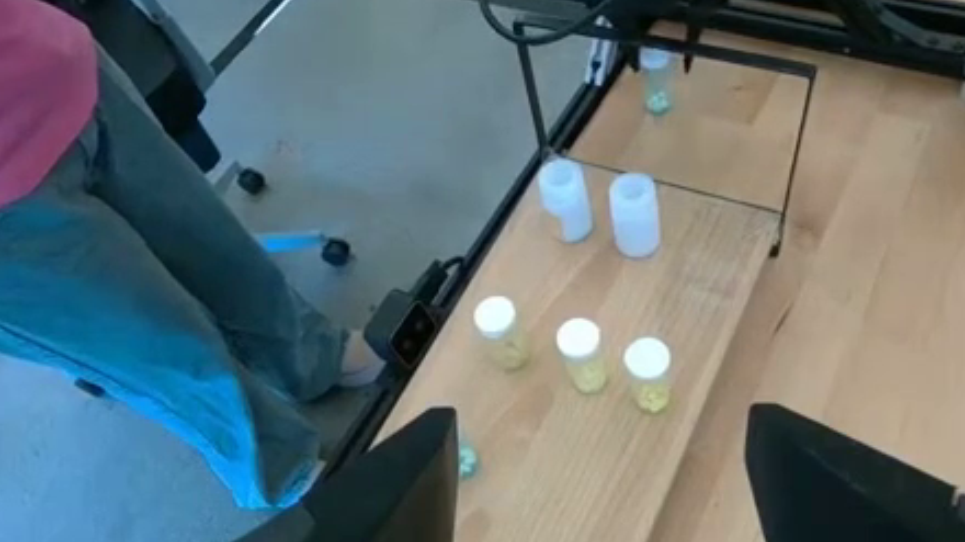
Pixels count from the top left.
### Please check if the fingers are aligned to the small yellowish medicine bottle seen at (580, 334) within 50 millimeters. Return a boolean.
false

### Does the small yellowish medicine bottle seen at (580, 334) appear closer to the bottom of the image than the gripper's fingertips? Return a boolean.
false

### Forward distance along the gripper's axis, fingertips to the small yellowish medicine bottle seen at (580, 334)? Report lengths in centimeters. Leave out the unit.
30.6

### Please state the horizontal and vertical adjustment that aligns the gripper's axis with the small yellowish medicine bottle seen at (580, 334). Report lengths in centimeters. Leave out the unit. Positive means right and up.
1.0, -10.5

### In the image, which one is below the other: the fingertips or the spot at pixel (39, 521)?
the spot at pixel (39, 521)

